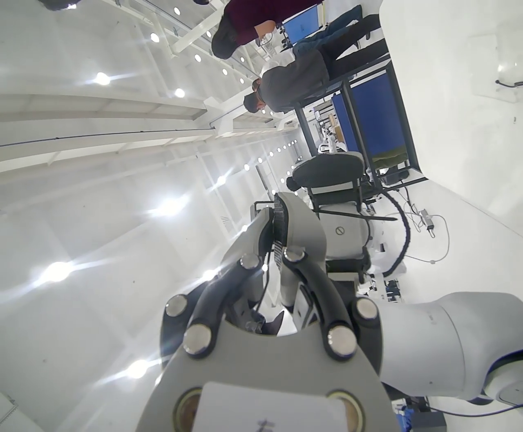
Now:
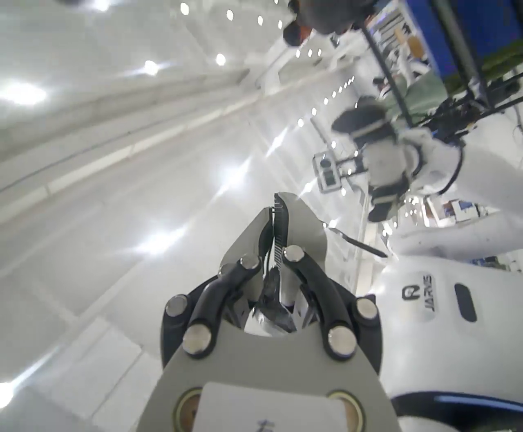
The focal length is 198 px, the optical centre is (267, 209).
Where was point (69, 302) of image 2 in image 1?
out of view
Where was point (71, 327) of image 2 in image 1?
out of view
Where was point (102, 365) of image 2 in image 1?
out of view
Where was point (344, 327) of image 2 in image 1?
on the gripper
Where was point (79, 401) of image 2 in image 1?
out of view
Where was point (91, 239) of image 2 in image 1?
out of view
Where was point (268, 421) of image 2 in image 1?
on the gripper
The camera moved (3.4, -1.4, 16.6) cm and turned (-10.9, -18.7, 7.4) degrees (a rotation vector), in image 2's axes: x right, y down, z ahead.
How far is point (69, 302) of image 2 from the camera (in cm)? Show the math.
Same point in image 1: out of view, so can't triangulate
Estimated depth ≈ 276.3 cm
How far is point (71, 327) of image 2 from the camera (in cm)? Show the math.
Same point in image 1: out of view, so can't triangulate
Estimated depth ≈ 272.4 cm
